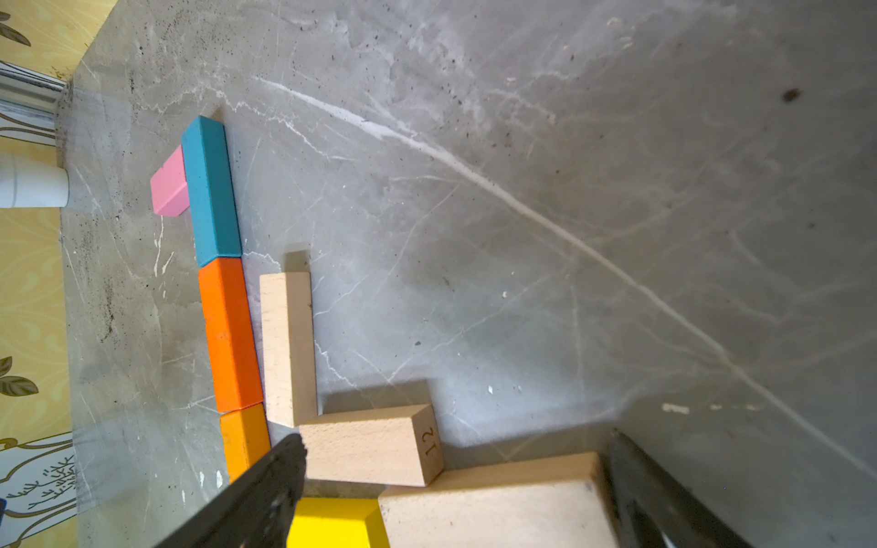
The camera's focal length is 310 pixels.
### Looking down the gripper's axis, how far ahead of the tips is the yellow block at (330, 522) in centimeters?
1.9 cm.

### Looking at this frame, how far are the fingertips from the orange block at (235, 379) in centimeters?
16.2 cm.

### Is the blue block at (205, 153) beyond where the jaws end up after a 30 cm advance along their pointing direction?
Nope.

### Give the lateral move that would center the gripper on the blue block at (205, 153). In centimeters, please.
16.2 cm left.

### In the gripper's own coordinates, how far up or down is the blue block at (205, 153) from its approach axis in centimeters?
6.5 cm up.

### In the camera on the hand, the yellow block at (330, 522) is how much up or down from the gripper center line in centimeters?
7.5 cm down.

